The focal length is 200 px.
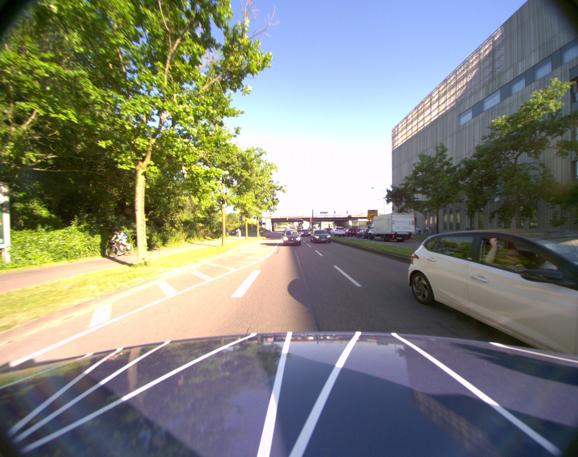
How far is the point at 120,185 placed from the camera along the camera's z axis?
13.5 m

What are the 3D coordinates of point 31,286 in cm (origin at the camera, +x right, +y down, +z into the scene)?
(-786, 168, 618)

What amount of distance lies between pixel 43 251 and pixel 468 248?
16.3 metres

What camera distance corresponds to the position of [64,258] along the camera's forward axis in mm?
10636

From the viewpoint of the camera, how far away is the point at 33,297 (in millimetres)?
5180

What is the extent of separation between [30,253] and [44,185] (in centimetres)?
472

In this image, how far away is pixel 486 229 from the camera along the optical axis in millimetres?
28001

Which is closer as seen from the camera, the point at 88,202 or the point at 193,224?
the point at 88,202

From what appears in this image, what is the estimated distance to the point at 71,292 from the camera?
5536mm

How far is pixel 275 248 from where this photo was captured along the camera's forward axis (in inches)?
701

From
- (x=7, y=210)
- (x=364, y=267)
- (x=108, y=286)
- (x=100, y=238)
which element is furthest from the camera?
(x=100, y=238)

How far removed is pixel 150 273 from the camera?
7.57 meters

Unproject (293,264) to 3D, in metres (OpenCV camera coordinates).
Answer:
(0.15, 1.56, 9.27)

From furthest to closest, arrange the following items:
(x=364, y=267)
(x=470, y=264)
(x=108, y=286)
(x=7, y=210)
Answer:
(x=7, y=210), (x=364, y=267), (x=108, y=286), (x=470, y=264)

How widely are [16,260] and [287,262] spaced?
1204 cm

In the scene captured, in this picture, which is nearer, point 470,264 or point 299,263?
point 470,264

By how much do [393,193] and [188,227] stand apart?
3224 cm

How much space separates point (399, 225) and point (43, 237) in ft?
82.3

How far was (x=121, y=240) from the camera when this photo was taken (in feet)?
37.8

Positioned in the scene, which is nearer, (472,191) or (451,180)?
(451,180)

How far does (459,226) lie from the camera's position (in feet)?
107

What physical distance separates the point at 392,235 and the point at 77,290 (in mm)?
22885

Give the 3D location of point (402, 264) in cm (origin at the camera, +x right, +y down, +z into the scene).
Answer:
(252, 75, 454)
